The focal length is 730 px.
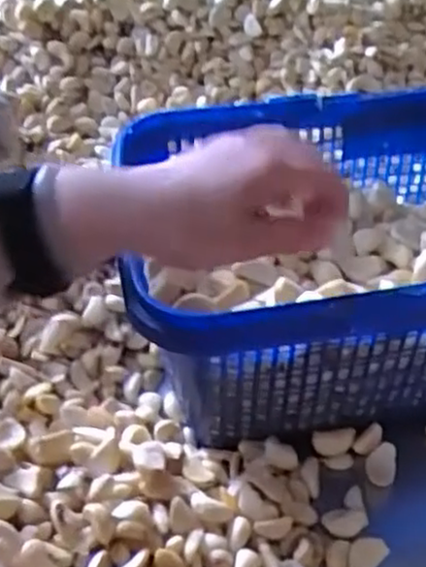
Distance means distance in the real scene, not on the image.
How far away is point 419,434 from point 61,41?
0.61 metres

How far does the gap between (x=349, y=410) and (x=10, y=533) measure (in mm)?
245

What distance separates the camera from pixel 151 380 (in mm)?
602

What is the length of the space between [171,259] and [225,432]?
18.9cm

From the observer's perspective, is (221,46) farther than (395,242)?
Yes

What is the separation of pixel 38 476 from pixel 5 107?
1.370 ft

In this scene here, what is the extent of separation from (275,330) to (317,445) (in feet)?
0.52

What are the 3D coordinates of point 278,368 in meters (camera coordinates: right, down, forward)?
(0.042, 0.055, 0.463)

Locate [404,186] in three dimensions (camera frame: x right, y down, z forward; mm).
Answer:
(172, -87, 649)

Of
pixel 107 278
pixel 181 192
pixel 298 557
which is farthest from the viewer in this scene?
pixel 107 278

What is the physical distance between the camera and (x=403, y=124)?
23.78 inches

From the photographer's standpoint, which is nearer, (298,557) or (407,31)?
(298,557)

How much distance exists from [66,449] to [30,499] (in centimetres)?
4.2

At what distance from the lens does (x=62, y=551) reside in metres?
0.46

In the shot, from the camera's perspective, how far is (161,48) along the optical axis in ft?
2.85

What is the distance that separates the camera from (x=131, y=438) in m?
0.53

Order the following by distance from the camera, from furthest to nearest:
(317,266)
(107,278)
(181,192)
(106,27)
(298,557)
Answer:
(106,27) > (107,278) > (317,266) > (298,557) > (181,192)

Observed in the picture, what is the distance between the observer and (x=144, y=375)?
23.49 inches

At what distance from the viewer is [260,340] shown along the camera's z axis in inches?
16.32

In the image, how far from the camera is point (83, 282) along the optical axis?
62.1cm

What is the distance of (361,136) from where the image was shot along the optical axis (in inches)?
23.99

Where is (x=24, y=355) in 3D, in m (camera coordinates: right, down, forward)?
(-0.150, 0.058, 0.588)

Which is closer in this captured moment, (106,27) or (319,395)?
(319,395)
